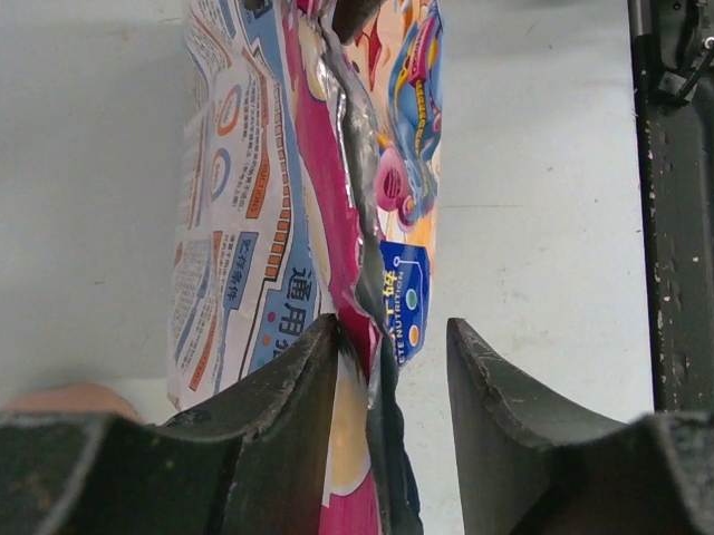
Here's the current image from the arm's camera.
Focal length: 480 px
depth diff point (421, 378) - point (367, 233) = 0.252 meters.
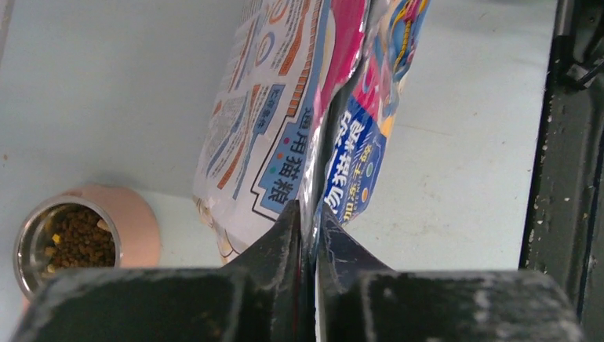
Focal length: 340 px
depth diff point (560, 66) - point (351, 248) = 0.275 meters.
